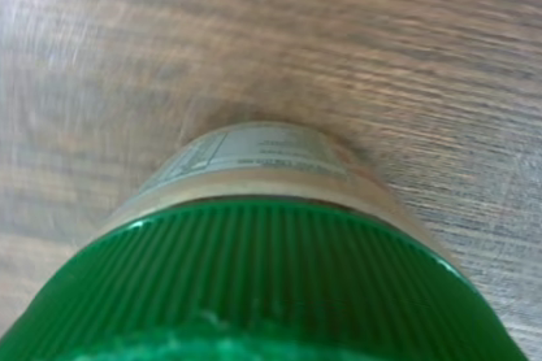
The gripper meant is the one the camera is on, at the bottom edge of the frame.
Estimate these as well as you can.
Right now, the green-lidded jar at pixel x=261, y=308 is 5.5 centimeters from the gripper tips.
